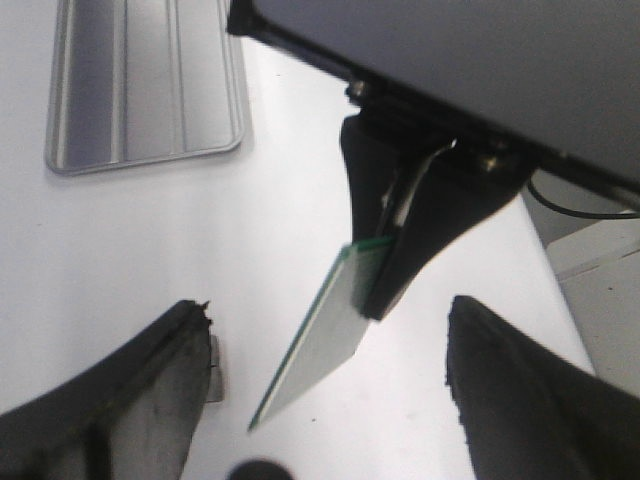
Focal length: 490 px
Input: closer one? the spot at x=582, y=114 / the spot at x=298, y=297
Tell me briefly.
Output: That's the spot at x=582, y=114.
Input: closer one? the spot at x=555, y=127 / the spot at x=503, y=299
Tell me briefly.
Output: That's the spot at x=555, y=127.
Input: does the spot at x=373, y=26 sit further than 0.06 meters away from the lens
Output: yes
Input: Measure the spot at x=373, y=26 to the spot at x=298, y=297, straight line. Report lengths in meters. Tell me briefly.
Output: It comes to 0.254 meters.
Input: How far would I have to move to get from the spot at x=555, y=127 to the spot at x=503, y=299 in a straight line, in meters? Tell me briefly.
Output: ~0.246 meters
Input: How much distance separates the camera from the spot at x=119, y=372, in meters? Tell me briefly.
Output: Around 0.080 meters.
